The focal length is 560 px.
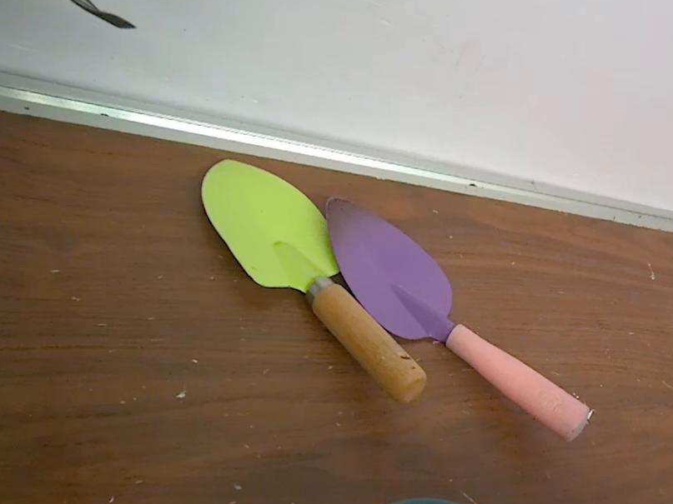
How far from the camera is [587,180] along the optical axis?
1.717 feet

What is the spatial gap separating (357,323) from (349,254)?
0.207ft

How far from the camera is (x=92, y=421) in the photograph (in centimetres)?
29.4

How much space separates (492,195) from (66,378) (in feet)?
1.072

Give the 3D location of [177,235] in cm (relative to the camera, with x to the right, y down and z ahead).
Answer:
(-8.5, -0.5, 37.3)

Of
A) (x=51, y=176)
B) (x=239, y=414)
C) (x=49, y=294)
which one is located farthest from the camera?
(x=51, y=176)

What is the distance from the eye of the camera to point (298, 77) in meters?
0.429

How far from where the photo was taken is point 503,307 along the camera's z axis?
16.01 inches

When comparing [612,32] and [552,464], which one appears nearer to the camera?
[552,464]

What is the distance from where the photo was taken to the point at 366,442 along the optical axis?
0.313 metres

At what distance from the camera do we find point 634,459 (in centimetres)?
35.2

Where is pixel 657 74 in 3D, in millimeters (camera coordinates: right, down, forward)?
(262, -140, 442)

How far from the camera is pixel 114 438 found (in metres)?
0.291

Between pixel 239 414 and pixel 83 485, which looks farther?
pixel 239 414

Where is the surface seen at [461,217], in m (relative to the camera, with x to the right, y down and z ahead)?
(0.101, -0.026, 0.456)

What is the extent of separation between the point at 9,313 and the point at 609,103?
0.428m

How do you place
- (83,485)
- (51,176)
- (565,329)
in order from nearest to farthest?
(83,485) → (51,176) → (565,329)

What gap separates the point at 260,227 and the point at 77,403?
13.8cm

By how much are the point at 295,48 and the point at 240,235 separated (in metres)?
0.123

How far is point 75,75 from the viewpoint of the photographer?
1.379ft

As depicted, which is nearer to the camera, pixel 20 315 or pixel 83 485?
pixel 83 485

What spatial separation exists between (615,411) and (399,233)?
0.202m

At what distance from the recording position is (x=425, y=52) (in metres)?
0.418
